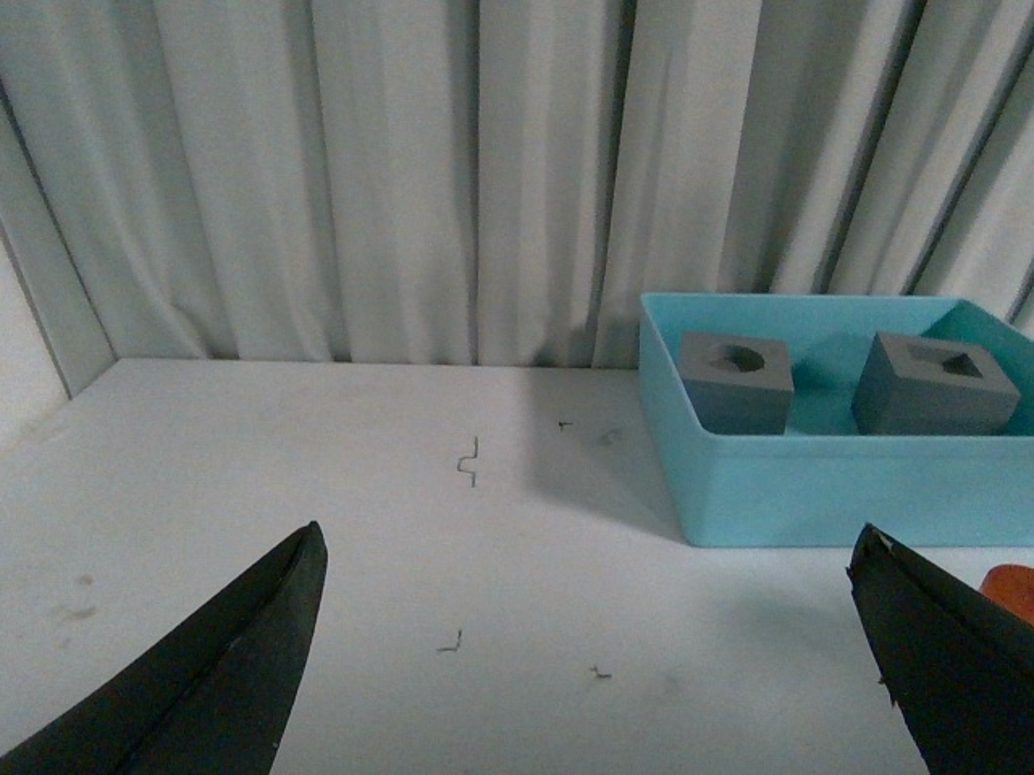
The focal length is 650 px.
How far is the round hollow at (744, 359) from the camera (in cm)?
51.3
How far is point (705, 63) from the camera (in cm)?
49.1
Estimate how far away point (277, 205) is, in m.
0.576
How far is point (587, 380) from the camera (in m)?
0.661
